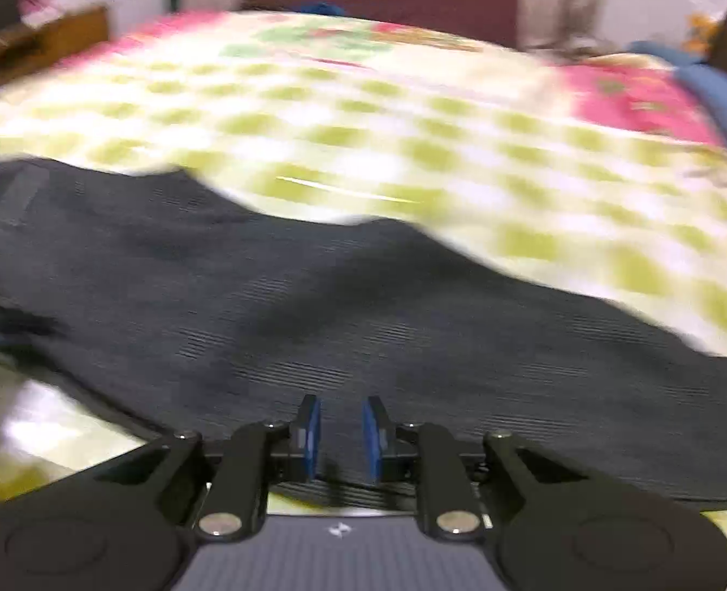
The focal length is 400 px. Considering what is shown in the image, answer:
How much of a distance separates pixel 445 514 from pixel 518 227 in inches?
12.85

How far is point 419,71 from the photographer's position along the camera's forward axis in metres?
0.667

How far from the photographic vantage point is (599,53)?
1.457 meters

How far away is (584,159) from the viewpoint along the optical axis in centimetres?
48.2

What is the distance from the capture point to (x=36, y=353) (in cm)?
18.9

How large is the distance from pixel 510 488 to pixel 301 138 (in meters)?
0.421

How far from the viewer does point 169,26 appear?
992mm

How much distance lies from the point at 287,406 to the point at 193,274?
112 millimetres

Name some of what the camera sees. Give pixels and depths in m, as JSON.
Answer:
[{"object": "pants", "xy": [344, 314], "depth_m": 0.240}]

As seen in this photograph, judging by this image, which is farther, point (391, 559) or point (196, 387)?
point (196, 387)

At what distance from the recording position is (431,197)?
1.154 feet

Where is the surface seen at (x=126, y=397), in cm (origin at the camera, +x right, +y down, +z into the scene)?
(-12.8, 5.5, 18.6)

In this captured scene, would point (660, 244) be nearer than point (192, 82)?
Yes

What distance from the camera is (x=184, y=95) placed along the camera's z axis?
511 millimetres

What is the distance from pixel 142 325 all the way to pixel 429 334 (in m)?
0.173

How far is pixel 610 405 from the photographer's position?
214mm

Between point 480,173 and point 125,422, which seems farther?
point 480,173

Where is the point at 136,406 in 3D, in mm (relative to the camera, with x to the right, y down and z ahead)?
(-120, 59, 183)
